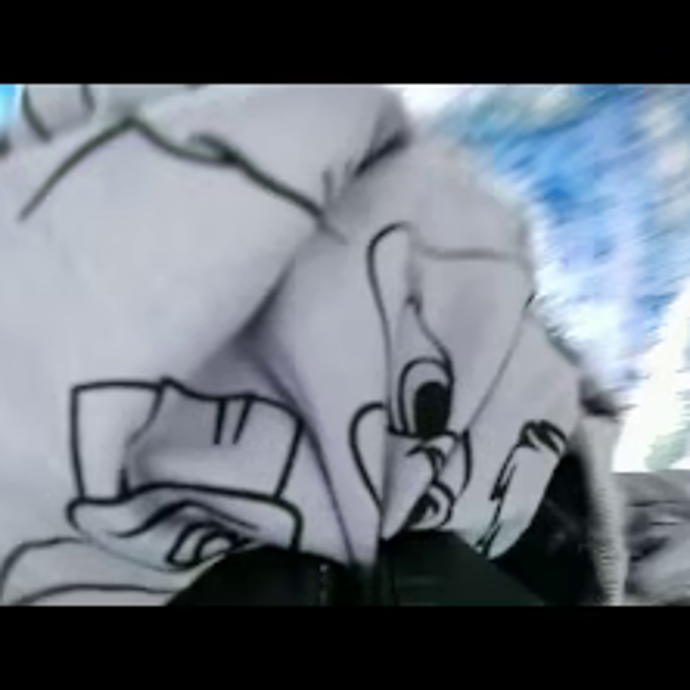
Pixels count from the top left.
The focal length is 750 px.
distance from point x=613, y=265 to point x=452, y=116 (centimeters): 12.7
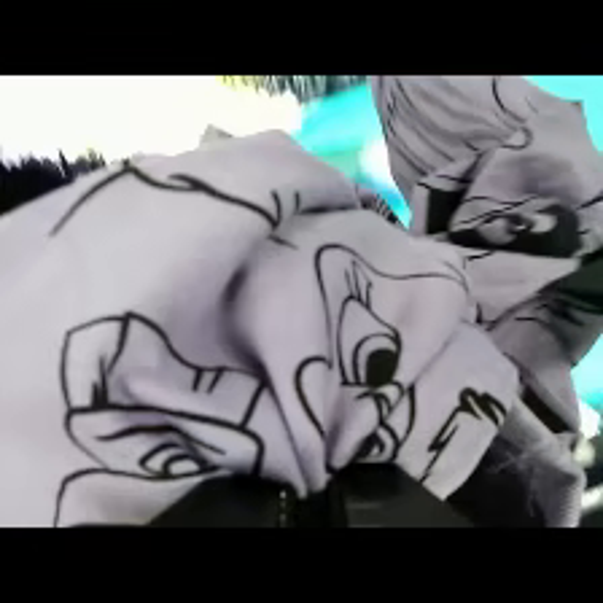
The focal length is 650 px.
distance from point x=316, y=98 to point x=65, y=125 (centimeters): 18.5
